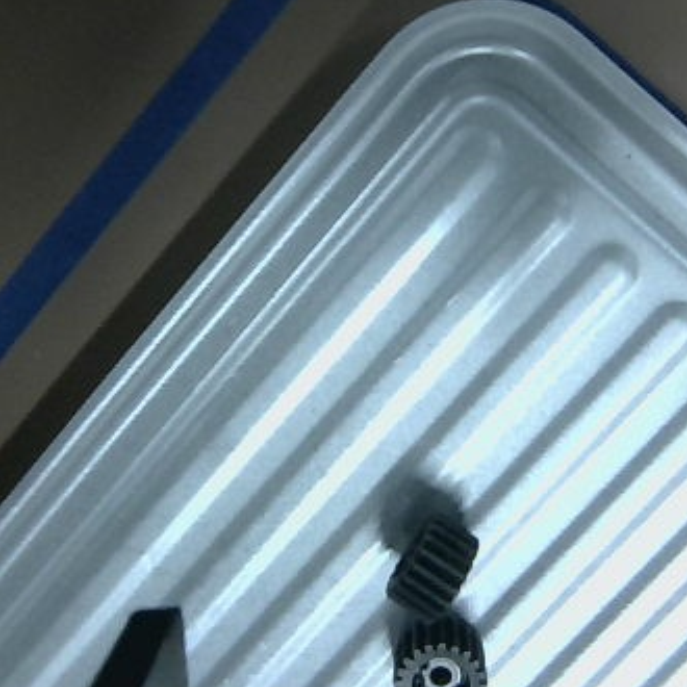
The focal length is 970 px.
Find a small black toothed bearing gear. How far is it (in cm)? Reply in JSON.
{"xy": [431, 569], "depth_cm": 21.6}
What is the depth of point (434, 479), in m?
0.22
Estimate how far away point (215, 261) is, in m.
0.21
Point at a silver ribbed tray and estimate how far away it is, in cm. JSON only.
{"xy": [506, 292], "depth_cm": 21.6}
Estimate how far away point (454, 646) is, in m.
0.22
